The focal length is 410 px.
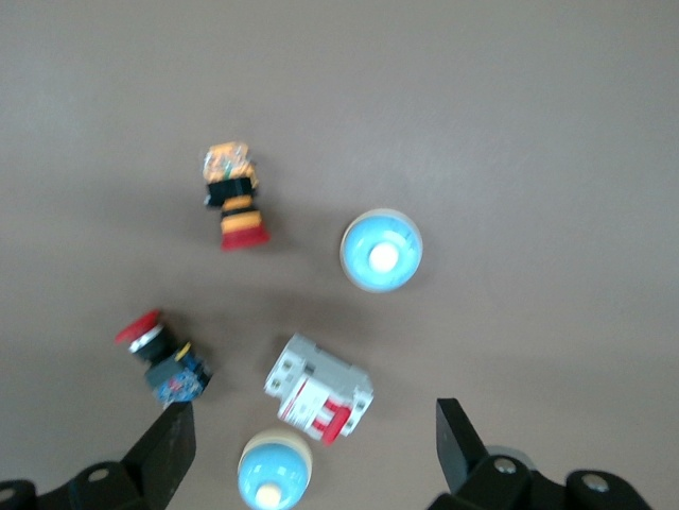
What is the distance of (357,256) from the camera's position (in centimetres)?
30.7

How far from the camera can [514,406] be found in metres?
0.36

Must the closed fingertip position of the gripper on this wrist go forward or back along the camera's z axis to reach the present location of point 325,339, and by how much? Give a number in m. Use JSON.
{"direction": "forward", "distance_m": 0.187}

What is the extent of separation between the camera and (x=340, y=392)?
294 mm

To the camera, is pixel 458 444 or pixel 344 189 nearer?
pixel 458 444

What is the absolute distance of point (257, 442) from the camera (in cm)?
35.6

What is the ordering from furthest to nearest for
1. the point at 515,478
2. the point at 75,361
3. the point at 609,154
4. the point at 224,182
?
the point at 75,361 > the point at 609,154 > the point at 224,182 > the point at 515,478

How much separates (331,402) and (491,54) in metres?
0.29

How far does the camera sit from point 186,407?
0.469 ft

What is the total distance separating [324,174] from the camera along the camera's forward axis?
33.0cm

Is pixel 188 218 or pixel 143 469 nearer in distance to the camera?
pixel 143 469

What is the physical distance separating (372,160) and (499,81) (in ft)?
0.38

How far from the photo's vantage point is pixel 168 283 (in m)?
0.34

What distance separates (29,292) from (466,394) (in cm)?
38.5

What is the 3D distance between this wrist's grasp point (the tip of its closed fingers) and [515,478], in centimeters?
8.4

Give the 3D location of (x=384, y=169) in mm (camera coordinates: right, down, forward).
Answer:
(34, -70, 329)

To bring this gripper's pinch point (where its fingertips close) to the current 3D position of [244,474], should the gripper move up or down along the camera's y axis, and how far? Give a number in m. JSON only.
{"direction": "down", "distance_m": 0.120}

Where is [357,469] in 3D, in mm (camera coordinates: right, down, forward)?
(14, 192, 369)

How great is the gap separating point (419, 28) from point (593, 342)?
296 mm

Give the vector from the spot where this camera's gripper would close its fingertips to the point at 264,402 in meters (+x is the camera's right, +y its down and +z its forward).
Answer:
(-0.057, 0.068, 0.196)

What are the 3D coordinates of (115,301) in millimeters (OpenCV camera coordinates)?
(-192, 38, 346)

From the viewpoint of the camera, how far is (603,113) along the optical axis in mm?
321

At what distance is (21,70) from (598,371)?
21.02 inches

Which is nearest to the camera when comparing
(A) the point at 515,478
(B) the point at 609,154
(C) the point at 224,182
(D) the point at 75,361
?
(A) the point at 515,478

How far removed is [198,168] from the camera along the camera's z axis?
330 millimetres

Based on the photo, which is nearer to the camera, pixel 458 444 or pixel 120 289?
pixel 458 444

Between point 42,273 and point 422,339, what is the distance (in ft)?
1.07
